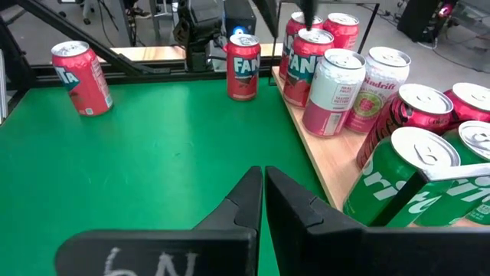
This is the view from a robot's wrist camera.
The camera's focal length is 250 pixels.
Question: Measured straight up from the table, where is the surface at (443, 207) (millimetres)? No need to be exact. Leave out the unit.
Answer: 96

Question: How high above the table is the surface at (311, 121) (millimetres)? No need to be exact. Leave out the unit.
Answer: 69

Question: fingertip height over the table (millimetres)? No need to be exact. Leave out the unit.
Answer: 224

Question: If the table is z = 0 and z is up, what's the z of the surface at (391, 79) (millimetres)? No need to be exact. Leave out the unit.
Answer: 147

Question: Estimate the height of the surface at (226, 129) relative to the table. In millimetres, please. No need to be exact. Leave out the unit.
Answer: 0

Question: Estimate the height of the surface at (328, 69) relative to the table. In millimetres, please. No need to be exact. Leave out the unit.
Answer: 156

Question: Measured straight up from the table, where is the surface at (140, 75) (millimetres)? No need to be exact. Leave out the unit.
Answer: 16

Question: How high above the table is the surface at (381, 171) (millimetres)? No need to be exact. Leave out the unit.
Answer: 144

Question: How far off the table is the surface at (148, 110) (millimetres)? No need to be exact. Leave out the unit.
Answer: 0

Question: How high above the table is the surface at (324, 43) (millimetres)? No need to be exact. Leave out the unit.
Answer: 162

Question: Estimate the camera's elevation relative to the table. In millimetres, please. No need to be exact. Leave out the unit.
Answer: 313

